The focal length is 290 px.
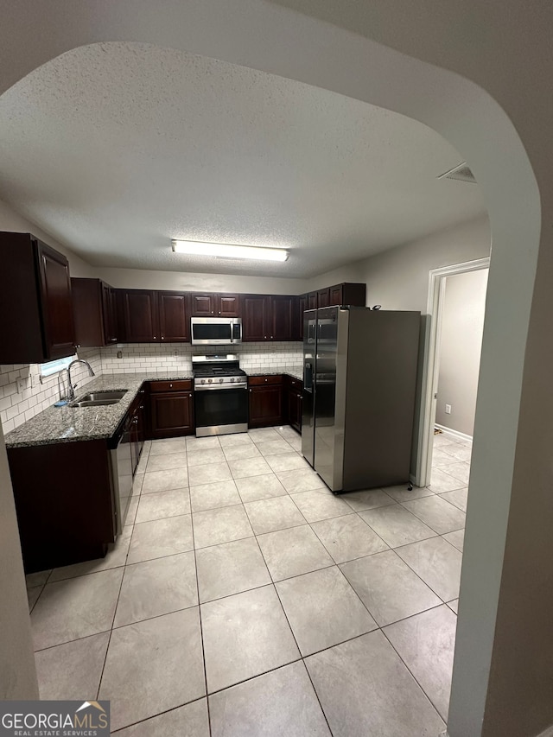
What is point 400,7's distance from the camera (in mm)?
629

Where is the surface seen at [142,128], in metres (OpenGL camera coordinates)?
(-0.59, 1.06, -1.28)

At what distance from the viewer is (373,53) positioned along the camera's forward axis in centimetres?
65

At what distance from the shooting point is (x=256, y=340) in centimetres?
475

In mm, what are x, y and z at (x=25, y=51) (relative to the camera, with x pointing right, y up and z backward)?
(-511, 645, -591)

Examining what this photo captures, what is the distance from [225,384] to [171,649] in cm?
304

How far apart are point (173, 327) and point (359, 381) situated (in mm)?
2899

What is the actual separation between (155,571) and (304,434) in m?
2.05

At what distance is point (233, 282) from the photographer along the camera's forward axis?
4680mm

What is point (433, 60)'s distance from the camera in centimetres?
66

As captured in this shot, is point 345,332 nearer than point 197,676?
No

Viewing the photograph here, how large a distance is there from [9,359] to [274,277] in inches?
150

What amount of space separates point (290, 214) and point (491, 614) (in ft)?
8.06

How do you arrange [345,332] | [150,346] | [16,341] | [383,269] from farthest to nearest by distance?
[150,346]
[383,269]
[345,332]
[16,341]

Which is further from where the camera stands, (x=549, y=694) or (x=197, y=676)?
(x=197, y=676)

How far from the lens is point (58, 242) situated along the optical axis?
2918 mm

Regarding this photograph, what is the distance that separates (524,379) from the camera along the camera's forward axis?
83cm

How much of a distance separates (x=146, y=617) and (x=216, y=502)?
3.59 ft

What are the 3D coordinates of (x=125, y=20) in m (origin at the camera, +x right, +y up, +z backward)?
(-0.32, 0.74, -0.62)

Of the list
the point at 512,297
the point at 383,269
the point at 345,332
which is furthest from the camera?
the point at 383,269

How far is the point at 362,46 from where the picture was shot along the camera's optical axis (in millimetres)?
635

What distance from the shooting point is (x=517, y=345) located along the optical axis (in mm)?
827
